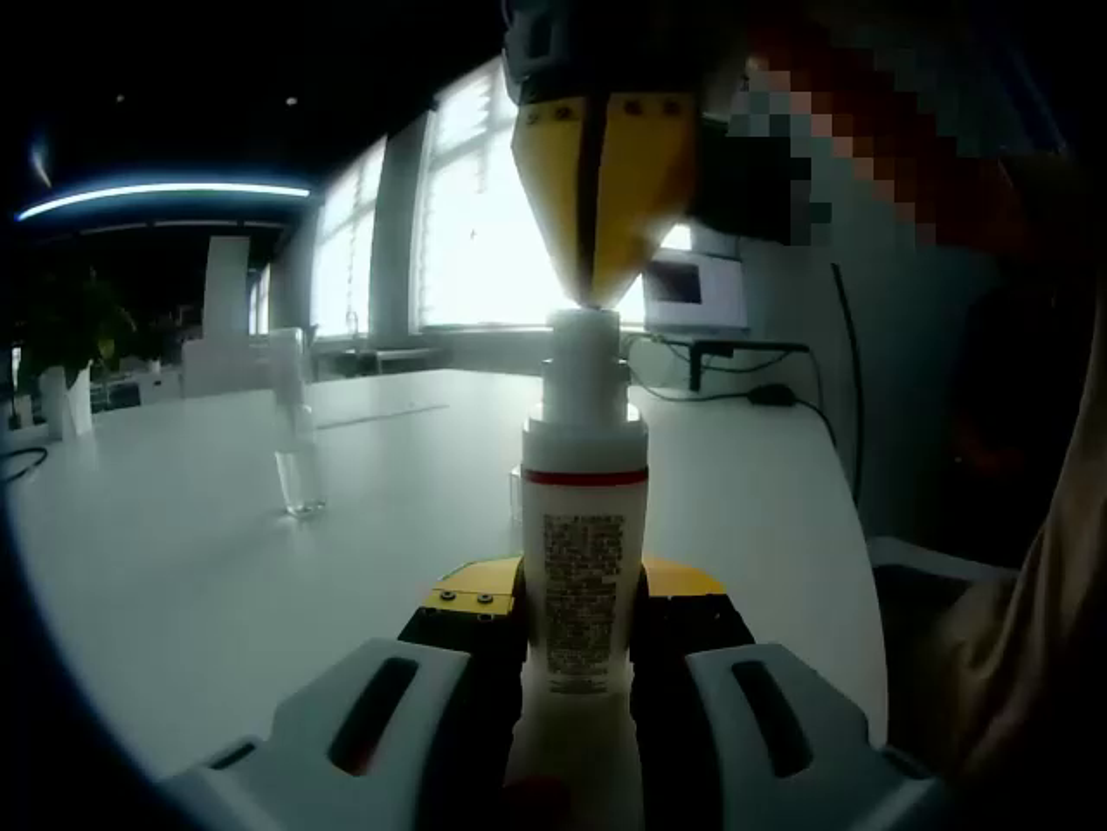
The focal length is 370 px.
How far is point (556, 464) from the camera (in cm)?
7.5
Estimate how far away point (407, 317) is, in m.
2.146
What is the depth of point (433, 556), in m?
0.167
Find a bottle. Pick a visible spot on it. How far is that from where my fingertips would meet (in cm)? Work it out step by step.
Where the fingertips would meet: pixel (559, 545), depth ≈ 12.4 cm
Bottle: pixel (585, 475), depth ≈ 7.5 cm
Ahead = object depth - fingertip depth = 7.5 - 12.4 = -4.9 cm
Right of the fingertips ≈ 0.6 cm
Down from the fingertips ≈ -3.6 cm
Distance = sqrt(ahead^2 + right^2 + down^2) = sqrt((-4.9)^2 + 0.6^2 + (-3.6)^2) = 6.1 cm
